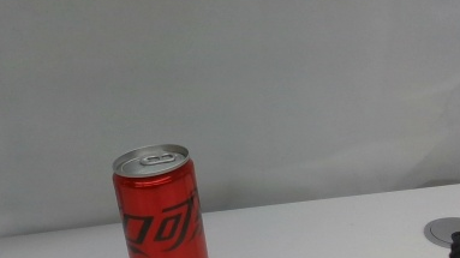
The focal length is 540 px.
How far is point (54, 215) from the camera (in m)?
0.628
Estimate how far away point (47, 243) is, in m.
0.592
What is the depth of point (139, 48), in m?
0.569
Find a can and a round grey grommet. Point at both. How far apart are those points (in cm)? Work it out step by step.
Can: pixel (166, 249), depth: about 36.0 cm
Round grey grommet: pixel (452, 232), depth: about 50.0 cm
Offset across the image: about 25.5 cm
Depth offset = 50.0 - 36.0 = 14.0 cm
Distance = sqrt(offset across the image^2 + depth offset^2) = sqrt(25.5^2 + 14.0^2) = 29.1 cm
